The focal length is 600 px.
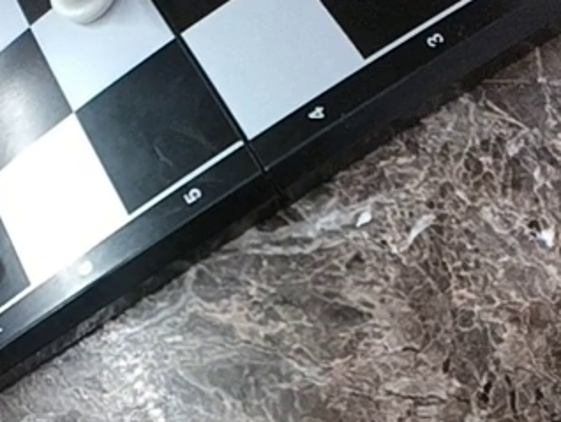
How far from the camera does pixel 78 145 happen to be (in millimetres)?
143

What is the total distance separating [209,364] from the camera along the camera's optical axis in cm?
14.7

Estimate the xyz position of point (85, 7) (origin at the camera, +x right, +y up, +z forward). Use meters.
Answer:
(-0.049, 0.053, 0.144)

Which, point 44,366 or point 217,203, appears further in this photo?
point 44,366

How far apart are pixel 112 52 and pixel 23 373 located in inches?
3.50

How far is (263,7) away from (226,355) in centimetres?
8.5

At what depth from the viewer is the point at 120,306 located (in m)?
0.144

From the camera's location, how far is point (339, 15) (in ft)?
0.441

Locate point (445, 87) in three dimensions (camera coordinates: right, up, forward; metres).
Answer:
(0.036, 0.027, 0.129)

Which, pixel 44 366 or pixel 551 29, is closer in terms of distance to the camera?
pixel 551 29

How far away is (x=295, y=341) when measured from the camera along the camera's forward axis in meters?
0.143

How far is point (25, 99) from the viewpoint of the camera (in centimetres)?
14.8

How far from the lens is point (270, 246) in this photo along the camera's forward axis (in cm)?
14.7

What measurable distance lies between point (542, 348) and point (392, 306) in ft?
0.124

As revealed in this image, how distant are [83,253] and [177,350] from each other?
0.112ft

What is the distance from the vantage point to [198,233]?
0.448ft

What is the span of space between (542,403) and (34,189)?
135mm

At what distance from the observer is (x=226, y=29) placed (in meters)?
0.139

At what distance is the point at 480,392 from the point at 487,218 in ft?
0.135

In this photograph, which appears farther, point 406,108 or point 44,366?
point 44,366

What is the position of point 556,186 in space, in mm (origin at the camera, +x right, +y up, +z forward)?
(66, 7, 136)
